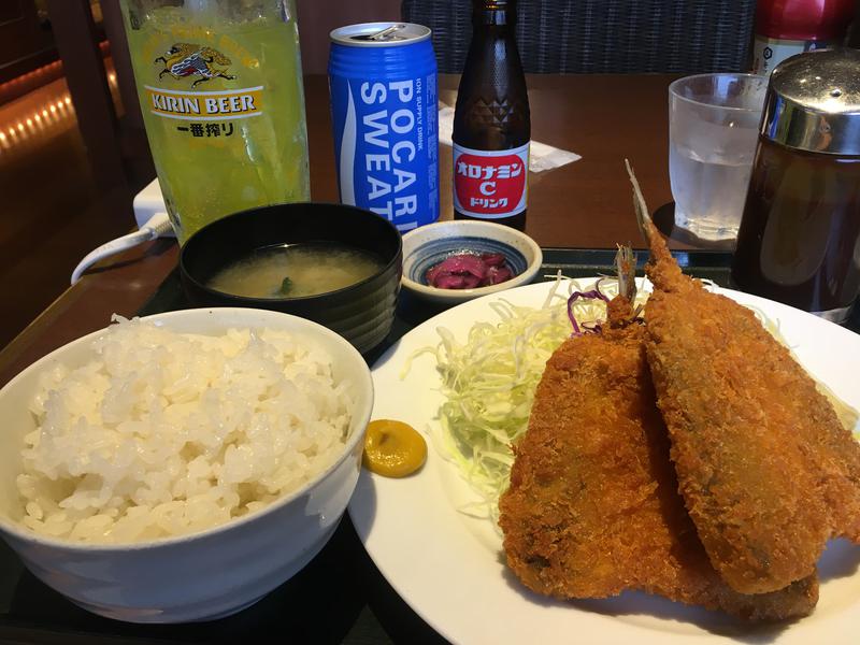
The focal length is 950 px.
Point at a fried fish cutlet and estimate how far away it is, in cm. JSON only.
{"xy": [612, 490], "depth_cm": 37.8}
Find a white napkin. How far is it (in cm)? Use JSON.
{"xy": [535, 149], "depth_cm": 68.5}
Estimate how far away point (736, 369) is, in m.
0.377
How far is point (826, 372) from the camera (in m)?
0.440
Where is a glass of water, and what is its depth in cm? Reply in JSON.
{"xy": [712, 148], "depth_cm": 56.3}
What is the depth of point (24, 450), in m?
0.356
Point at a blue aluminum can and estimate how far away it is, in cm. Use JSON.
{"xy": [385, 119], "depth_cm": 51.7}
